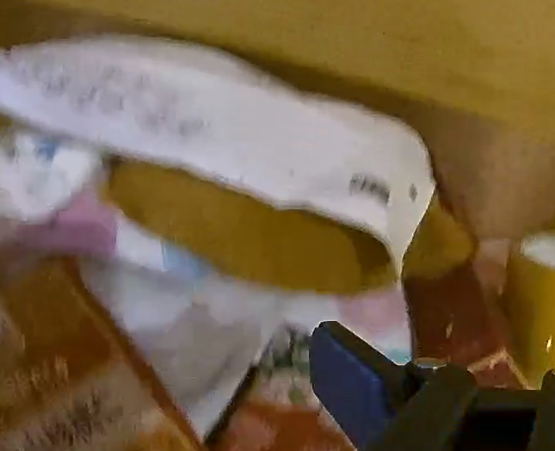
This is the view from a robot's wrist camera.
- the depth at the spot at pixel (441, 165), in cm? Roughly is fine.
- 41 cm
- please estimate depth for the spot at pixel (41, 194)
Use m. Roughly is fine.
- 0.27 m
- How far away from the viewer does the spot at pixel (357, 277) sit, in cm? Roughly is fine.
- 28 cm
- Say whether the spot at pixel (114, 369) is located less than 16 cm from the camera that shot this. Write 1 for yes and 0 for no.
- 0
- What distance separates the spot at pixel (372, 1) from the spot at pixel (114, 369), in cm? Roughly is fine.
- 26 cm
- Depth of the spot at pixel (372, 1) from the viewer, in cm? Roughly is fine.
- 36 cm
